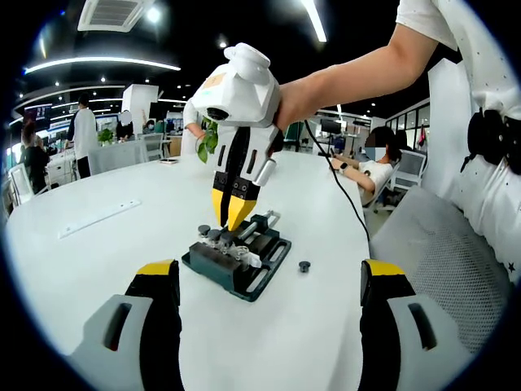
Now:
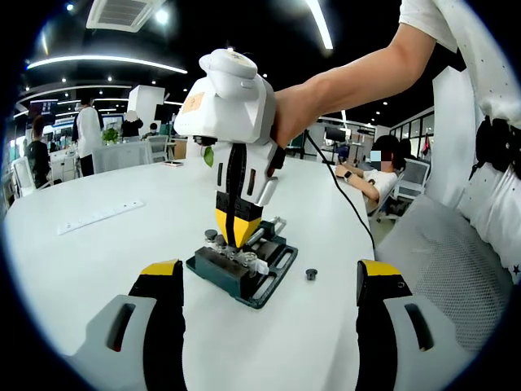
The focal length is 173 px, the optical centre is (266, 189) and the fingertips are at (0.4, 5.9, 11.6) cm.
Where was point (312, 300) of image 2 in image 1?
[306, 293]
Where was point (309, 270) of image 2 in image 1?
[302, 263]
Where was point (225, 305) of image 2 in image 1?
[219, 298]
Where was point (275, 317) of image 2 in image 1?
[269, 310]
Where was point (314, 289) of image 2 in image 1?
[308, 281]
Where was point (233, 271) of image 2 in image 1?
[226, 265]
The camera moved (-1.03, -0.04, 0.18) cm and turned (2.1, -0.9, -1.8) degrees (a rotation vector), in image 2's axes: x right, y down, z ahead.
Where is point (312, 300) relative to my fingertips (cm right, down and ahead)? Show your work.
Same point in image 1: (306, 293)
Lens distortion: too large to triangulate
Depth ≈ 20.5 cm
Right of the camera ≈ 6.6 cm
Down from the camera ≈ 15.9 cm
Offset = (right, down, depth) − fingertips = (6.6, 15.9, 20.5) − (0.4, 5.9, 11.6) = (6.2, 10.0, 8.9) cm
Between the fingers? no
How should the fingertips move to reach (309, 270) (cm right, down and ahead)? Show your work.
Same point in image 1: (302, 263)
Lens distortion: small
Corrected for the turn = (302, 263) rotated by (-2.1, 0.9, 1.8) degrees = (303, 272)
Parallax in x = 303 − 309 = -6 px, too small to triangulate
Depth ≈ 25.0 cm
Right of the camera ≈ 7.0 cm
Down from the camera ≈ 13.0 cm
Offset = (right, down, depth) − fingertips = (7.0, 13.0, 25.0) − (0.4, 5.9, 11.6) = (6.6, 7.1, 13.4) cm
Between the fingers? no
